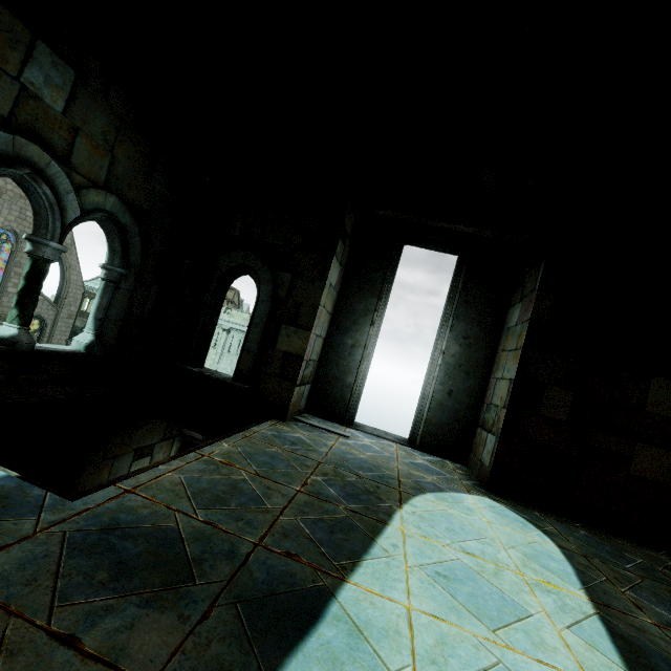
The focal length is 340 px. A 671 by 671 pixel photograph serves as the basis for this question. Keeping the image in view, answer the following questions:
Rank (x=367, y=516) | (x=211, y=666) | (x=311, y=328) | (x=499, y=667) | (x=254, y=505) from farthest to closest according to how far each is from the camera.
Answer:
(x=311, y=328)
(x=367, y=516)
(x=254, y=505)
(x=499, y=667)
(x=211, y=666)

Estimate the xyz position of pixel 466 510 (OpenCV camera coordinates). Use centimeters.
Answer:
(145, 193, 372)

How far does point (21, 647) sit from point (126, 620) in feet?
1.04

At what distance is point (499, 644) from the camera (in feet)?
5.92

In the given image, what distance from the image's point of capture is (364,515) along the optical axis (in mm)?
2869

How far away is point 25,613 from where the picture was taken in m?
1.25

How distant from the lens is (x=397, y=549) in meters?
2.46

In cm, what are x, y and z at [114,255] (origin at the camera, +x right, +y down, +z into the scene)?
(-299, -109, 454)

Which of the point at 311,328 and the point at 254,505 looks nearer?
the point at 254,505

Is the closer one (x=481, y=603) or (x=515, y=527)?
(x=481, y=603)

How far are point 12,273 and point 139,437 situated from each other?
32.3m

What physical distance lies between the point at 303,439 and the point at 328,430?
0.98 m

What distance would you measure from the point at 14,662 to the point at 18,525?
2.57 ft

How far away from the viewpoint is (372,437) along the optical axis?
6047mm

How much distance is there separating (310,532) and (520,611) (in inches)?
56.2

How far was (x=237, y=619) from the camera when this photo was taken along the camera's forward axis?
1.49m

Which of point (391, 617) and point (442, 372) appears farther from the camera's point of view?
point (442, 372)

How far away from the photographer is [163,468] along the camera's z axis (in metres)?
2.67

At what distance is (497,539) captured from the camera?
3172 mm

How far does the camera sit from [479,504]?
4031 mm

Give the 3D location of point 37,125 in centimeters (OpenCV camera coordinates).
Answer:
(-290, -204, 326)

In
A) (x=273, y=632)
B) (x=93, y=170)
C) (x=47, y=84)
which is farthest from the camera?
(x=93, y=170)

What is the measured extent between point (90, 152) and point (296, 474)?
4.23 meters
